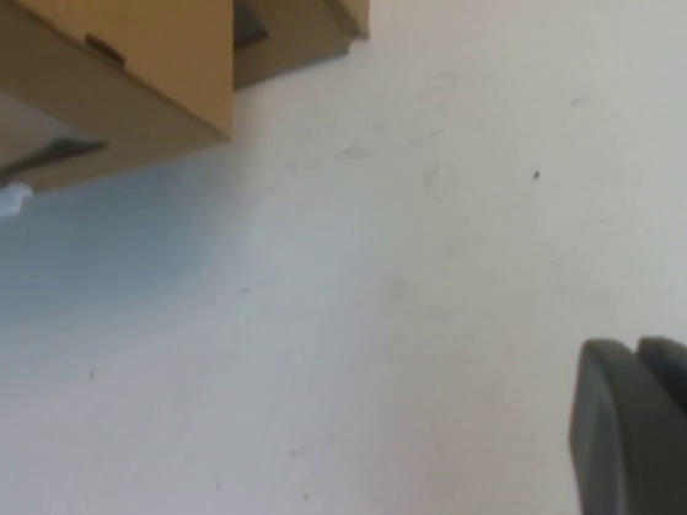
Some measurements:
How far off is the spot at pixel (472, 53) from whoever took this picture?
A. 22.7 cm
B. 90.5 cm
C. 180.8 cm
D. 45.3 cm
D
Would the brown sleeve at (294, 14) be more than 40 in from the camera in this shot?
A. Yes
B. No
B
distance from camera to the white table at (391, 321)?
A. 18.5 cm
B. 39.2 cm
B
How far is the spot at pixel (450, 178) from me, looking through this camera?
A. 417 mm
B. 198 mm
A
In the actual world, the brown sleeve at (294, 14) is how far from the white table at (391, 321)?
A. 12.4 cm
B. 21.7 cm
B
